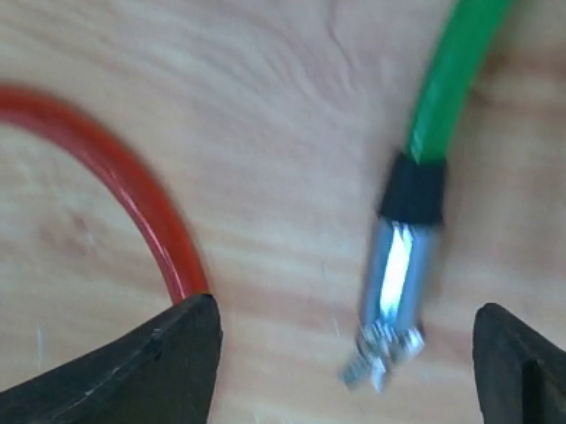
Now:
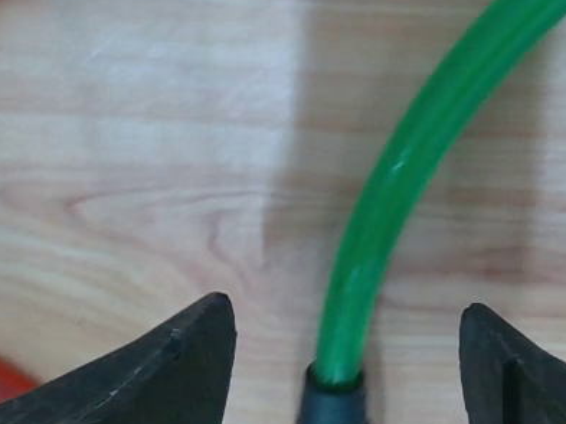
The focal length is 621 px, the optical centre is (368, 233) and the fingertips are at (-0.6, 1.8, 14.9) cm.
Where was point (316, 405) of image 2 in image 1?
[402, 177]
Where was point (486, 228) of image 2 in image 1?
out of view
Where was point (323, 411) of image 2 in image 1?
[408, 183]
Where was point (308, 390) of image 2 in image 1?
[396, 167]
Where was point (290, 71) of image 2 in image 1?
out of view
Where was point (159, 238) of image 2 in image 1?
[283, 19]
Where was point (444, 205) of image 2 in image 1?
out of view
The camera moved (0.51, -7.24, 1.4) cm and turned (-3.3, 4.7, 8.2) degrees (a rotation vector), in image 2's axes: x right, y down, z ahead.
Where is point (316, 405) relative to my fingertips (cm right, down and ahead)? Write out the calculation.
In image 1: (402, 177)
Lens distortion: small
Corrected for the turn = (402, 177) rotated by (3.3, -4.7, -8.2) degrees = (340, 140)
Disparity in y = 140 - 405 = -265 px
Pixels from centre = 140 - 233 = -93 px
Depth = (focal length × move down - pixels from centre × move ahead) / disparity = (621 × (-7.24) - (-93) × 1.4) / (-265) = (-4496.04 - (-130.2)) / (-265) = -4365.84 / (-265) = 16.5 cm
Right of the camera = (x - centre x) × depth / focal length = (316 - 368) × 16.5 / 621 = -1.4 cm
Down from the camera = (y - centre y) × depth / focal length = (405 - 233) × 16.5 / 621 = 4.6 cm
From the fingertips = (right, down, depth) - fingertips = (-1.4, 4.6, 16.5) - (-0.6, 1.8, 14.9) = (-0.8, 2.8, 1.6) cm
Is that point where the fingertips would close? no
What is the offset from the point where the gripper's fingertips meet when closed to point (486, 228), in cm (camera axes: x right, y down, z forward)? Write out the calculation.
In image 1: out of view, so can't triangulate
Depth by eye ≈ 15.5 cm
Right of the camera = (x - centre x) × depth / focal length = (486 - 368) × 15.5 / 621 = 2.9 cm
Down from the camera = (y - centre y) × depth / focal length = (228 - 233) × 15.5 / 621 = -0.1 cm
From the fingertips = (right, down, depth) - fingertips = (2.9, -0.1, 15.5) - (-0.6, 1.8, 14.9) = (3.5, -1.9, 0.6) cm
Is that point where the fingertips would close? no
